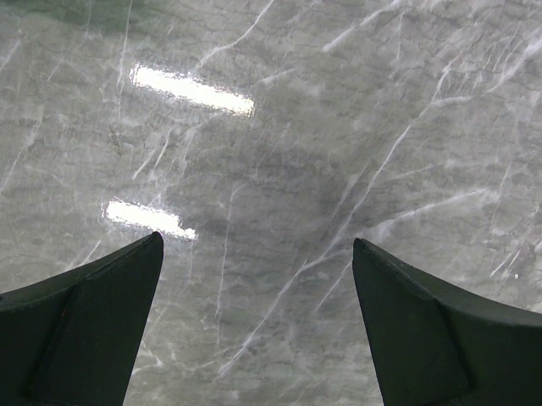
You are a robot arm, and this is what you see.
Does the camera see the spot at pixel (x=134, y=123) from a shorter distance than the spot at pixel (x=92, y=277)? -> No.
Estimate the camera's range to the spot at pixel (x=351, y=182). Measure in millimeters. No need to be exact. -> 232 mm.
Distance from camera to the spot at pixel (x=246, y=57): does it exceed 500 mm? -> No.
